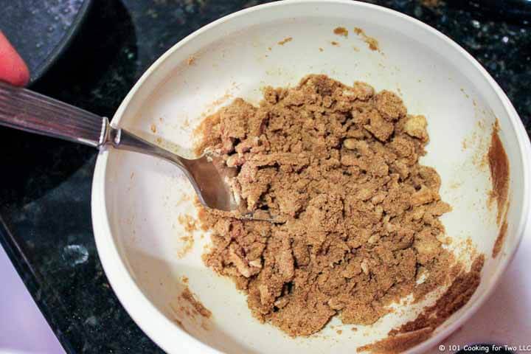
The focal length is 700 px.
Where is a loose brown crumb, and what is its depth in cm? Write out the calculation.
Pixel: (327, 206)
Endpoints: (282, 88), (371, 323)
Size in pixels = sqrt((371 - 282)**2 + (323 - 88)**2) = 251 px
Actual size ~ 10.0 cm
Distance = focal length * actual size / size in pixels = 700 * 10.0 / 251 = 27.9 cm
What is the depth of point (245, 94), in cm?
30.3
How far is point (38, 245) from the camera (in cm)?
30.1
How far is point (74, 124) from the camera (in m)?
0.24
